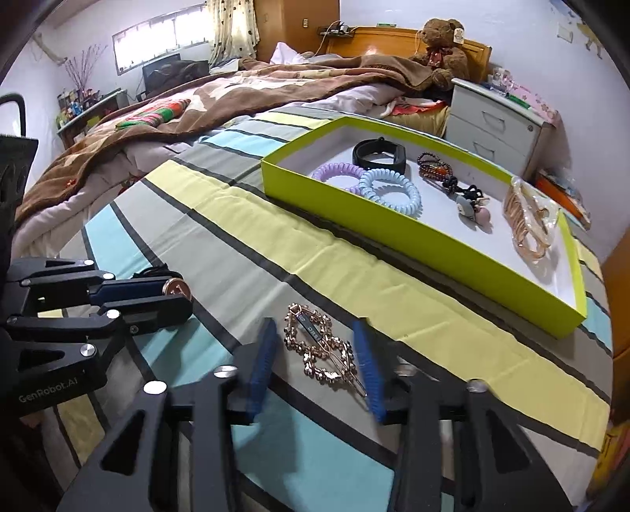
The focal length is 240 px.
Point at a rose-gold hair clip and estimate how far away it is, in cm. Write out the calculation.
Location: (321, 347)
Endpoints: (303, 367), (343, 340)
Size in pixels = sqrt((343 - 303)^2 + (367 - 340)^2) = 48 px
True size: about 2.5 cm
Distance = focal length * true size / size in pixels = 240 * 2.5 / 48 = 12.5 cm
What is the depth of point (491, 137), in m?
0.632
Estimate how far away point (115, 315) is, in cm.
8.3
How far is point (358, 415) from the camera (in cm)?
9.8
